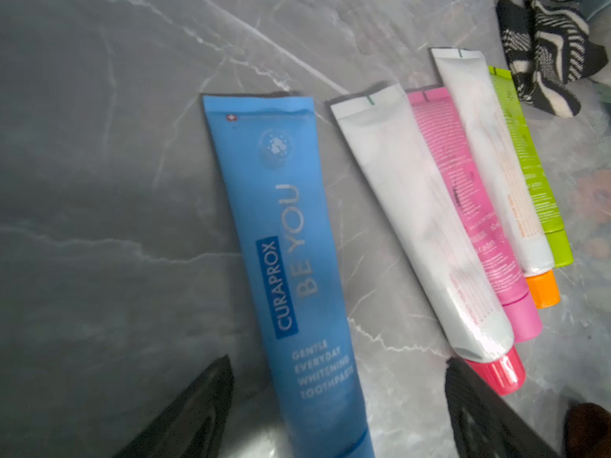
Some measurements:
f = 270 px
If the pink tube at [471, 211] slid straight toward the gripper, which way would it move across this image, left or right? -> left
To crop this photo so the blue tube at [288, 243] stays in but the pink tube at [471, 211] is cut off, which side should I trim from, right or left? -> right
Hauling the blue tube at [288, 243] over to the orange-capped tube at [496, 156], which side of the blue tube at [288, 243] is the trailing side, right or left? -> left
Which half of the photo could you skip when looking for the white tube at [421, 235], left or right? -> left
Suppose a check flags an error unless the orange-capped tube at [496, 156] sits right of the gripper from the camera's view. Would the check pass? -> yes
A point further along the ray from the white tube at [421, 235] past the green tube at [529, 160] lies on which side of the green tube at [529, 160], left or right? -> right
